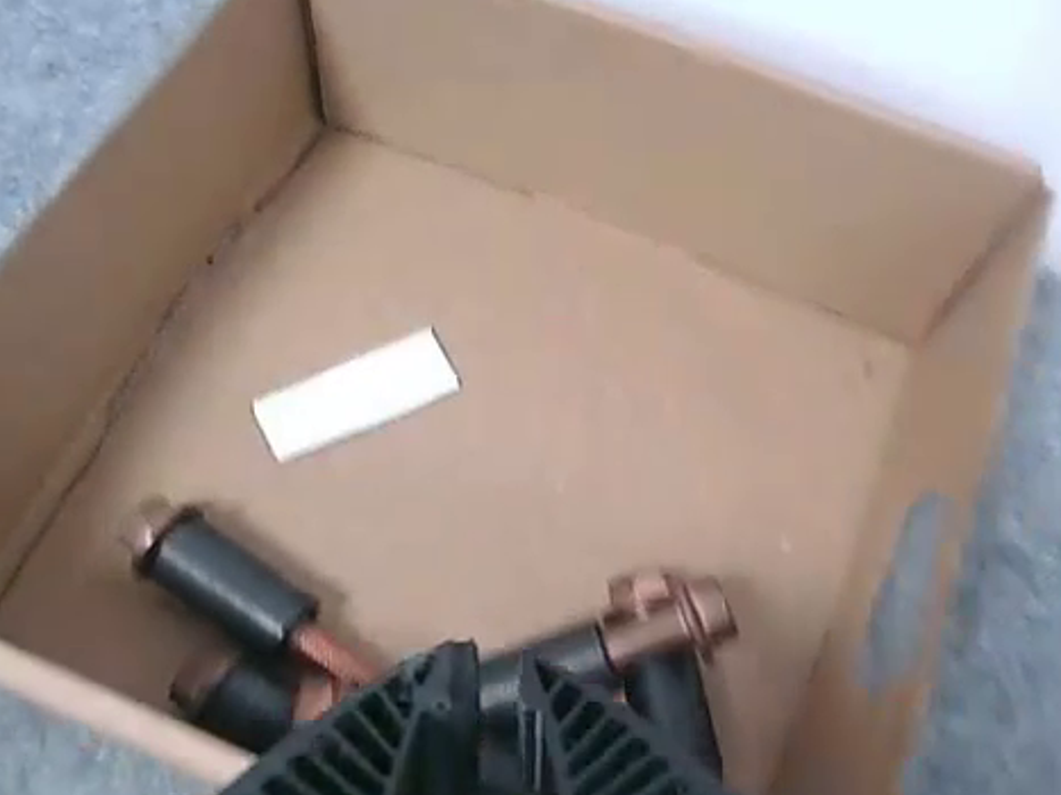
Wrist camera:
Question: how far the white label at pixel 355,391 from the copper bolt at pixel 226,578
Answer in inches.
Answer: 2.5 inches

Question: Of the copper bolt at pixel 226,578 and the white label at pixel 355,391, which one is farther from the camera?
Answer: the white label

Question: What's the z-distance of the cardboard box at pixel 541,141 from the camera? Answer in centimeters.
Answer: 28.3 centimeters

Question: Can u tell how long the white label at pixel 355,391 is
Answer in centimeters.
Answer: 5.2 centimeters

